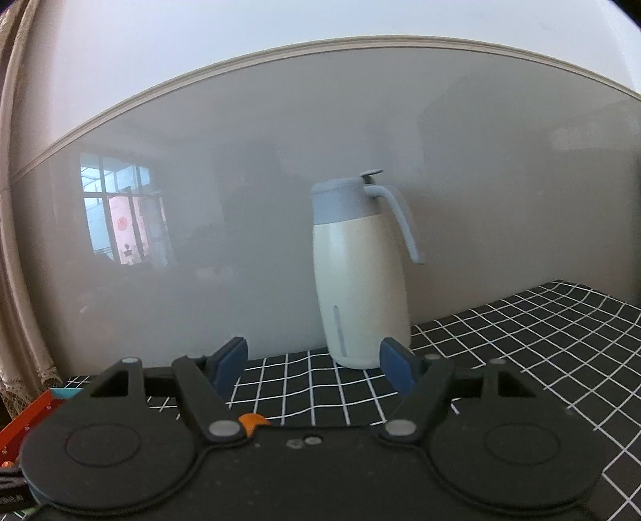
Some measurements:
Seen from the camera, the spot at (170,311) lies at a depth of 501 mm.
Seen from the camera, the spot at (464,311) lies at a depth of 495 mm.
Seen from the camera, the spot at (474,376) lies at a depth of 78 mm.
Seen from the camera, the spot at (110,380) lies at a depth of 70 mm.
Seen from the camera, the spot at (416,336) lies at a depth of 458 mm.
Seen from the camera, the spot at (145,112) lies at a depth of 441 mm.
